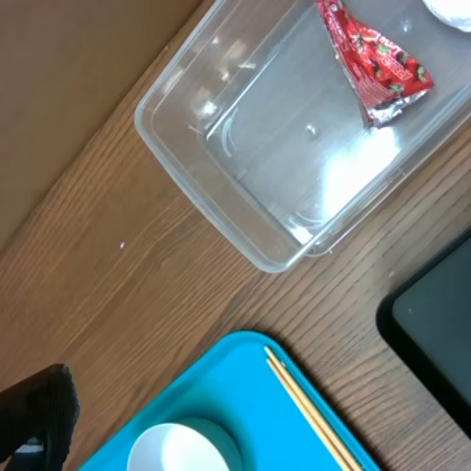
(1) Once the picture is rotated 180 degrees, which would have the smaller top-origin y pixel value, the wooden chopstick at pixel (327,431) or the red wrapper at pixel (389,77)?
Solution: The wooden chopstick.
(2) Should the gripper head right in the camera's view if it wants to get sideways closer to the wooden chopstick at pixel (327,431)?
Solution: Yes.
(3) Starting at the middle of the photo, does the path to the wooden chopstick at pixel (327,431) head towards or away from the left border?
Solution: Away from.
